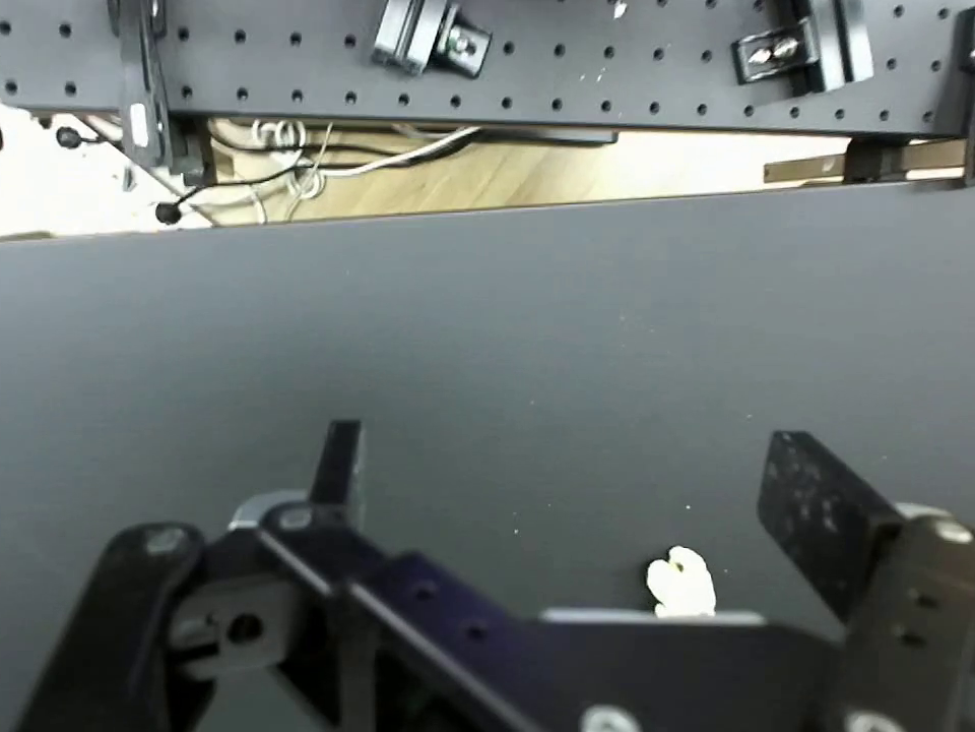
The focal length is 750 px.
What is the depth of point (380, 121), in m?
0.445
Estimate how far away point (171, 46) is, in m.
0.411
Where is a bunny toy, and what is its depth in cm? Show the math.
Location: (679, 584)
Endpoints: (646, 584), (712, 578)
Size in the image = √((712 − 646)² + (584 − 578)²) = 66 px
True size ≈ 4.8 cm
Distance = focal length × true size / size in the image = 750 × 4.8 / 66 = 54.5 cm
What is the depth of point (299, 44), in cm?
42.2
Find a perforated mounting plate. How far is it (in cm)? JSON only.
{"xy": [535, 87], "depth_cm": 44.1}
